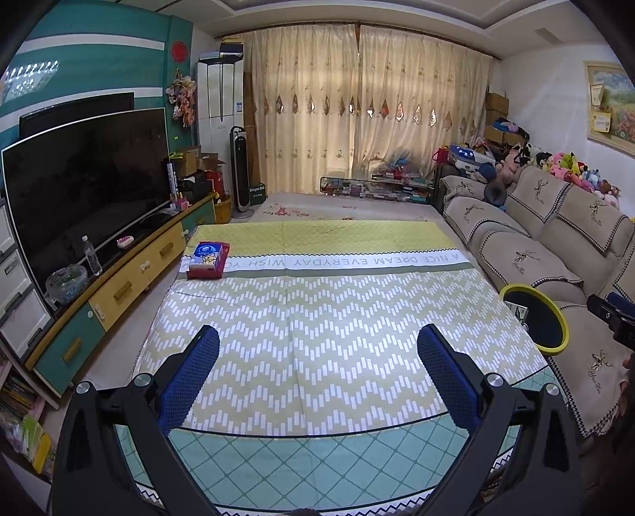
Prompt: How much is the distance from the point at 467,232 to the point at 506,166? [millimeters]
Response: It's about 1082 millimeters.

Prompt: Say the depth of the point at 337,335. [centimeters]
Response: It's roughly 31.5 centimeters from the lens.

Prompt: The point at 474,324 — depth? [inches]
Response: Roughly 12.6 inches from the viewpoint.

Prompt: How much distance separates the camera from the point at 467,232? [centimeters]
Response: Its depth is about 157.1 centimeters.

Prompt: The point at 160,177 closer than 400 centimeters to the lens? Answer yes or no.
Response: yes

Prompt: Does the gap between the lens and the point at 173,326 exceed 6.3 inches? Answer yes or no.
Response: yes

